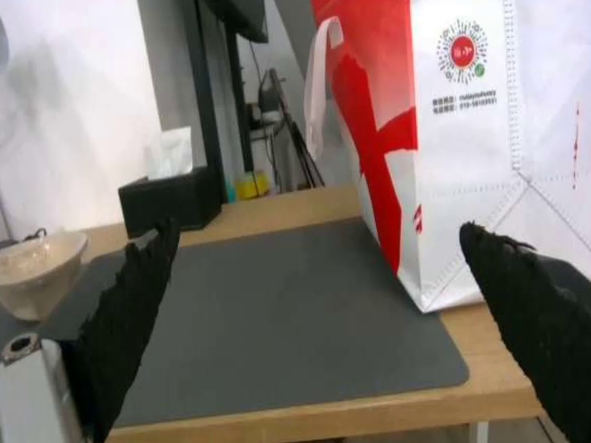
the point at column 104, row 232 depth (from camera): 35.6 inches
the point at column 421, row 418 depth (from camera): 11.4 inches
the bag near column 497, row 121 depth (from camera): 12.6 inches
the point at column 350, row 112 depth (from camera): 15.3 inches
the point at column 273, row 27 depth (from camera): 113.3 inches
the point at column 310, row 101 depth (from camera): 15.8 inches
